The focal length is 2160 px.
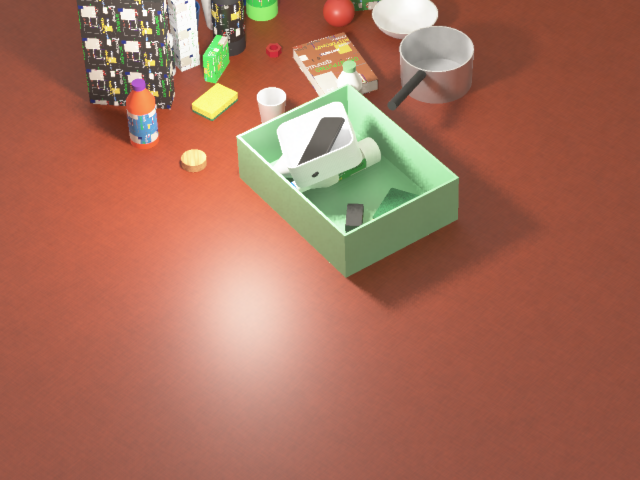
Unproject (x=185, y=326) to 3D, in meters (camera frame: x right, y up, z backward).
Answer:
(-0.277, -0.178, -4.458)

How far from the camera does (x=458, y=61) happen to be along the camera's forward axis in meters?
5.05

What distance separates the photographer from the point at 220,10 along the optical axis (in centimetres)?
501.6

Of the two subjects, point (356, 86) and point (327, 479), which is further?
point (356, 86)

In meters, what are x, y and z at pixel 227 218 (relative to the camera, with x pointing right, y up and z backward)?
(-0.201, 0.047, -4.694)

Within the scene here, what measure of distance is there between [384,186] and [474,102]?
356mm

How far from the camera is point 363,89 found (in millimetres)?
4982

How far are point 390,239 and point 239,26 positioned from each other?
77.8 cm

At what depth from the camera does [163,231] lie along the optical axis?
4670 millimetres

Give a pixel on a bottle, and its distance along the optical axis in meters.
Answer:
(142,116), 4.805 meters

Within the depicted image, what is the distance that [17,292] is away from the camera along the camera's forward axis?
4.54 meters

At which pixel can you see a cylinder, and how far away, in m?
[193, 160], 4.805 m

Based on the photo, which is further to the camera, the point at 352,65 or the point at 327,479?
the point at 352,65

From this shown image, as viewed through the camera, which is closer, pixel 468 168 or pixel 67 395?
pixel 67 395

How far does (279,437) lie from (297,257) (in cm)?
50.9

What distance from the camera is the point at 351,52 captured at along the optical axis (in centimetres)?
505.2

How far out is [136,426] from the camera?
4.26 m

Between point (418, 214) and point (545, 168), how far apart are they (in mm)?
371

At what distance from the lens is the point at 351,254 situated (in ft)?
14.81
